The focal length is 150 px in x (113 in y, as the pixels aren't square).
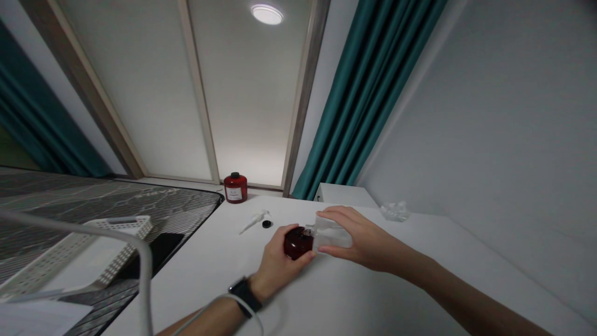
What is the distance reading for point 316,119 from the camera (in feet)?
3.49

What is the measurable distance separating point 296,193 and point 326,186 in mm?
411

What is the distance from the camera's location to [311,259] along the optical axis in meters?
0.25

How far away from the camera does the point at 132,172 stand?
5.543 ft

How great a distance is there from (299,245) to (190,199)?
76.0 cm

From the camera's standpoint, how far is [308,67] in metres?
0.93

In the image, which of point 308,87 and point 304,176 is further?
point 304,176

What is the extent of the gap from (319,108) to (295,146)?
43.1 centimetres

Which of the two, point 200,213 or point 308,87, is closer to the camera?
point 200,213

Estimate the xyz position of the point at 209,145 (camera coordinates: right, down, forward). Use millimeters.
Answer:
(-901, -331, 1483)

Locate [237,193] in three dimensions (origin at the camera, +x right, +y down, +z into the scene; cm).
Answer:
(-20.8, 10.7, 50.0)

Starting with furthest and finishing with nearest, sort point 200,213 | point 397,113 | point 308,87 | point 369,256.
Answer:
point 397,113 > point 308,87 > point 200,213 > point 369,256

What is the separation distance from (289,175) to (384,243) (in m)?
1.33

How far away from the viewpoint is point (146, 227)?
21.84 inches

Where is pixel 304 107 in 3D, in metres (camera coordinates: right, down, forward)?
(0.047, -0.620, 1.090)

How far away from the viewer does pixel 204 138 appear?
1426 mm

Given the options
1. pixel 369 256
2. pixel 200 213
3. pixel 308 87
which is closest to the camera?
pixel 369 256

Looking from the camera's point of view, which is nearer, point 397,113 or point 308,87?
point 308,87

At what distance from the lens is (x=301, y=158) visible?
1318 millimetres

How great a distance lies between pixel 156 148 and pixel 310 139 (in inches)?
66.24

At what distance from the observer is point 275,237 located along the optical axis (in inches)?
11.23

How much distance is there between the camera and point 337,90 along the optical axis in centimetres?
90.5

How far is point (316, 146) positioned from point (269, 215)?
0.84 m
